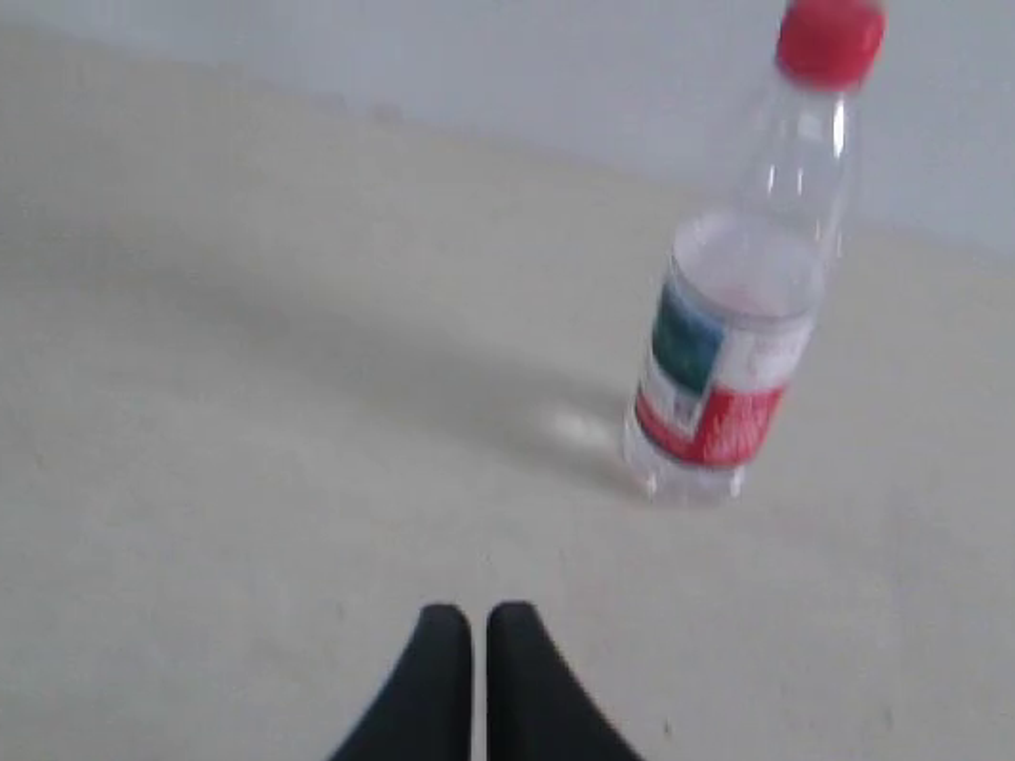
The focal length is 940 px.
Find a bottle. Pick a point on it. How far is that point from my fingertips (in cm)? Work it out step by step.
Where the fingertips would meet: at (484, 669), depth ≈ 12.0 cm
Bottle: at (739, 325), depth ≈ 38.1 cm
Ahead = object depth - fingertip depth = 38.1 - 12.0 = 26.1 cm
Right of the fingertips ≈ 10.2 cm
Down from the fingertips ≈ -7.0 cm
Total distance = √(ahead² + right² + down²) = √(26.1² + 10.2² + (-7.0)²) = 28.9 cm
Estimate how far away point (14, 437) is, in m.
0.468
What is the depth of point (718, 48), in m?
0.552
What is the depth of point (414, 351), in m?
0.526
